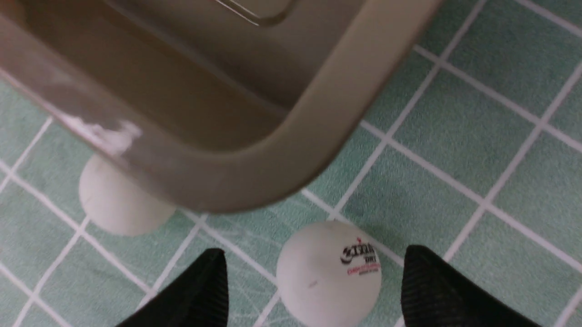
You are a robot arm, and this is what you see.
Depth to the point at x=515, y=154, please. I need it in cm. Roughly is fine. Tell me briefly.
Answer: Depth: 16 cm.
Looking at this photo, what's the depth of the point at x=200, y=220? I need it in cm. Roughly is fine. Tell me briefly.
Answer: That's 17 cm.
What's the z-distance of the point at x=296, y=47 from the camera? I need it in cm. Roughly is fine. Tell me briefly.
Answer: 17 cm or so.
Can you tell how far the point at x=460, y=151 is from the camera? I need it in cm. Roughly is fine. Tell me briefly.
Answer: Its depth is about 16 cm.
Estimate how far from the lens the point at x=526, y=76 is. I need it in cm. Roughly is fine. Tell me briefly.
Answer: 16 cm.
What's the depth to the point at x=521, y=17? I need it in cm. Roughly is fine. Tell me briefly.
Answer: That's 16 cm.
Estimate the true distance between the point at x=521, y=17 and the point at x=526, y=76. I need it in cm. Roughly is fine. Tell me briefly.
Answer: Estimated: 2 cm.
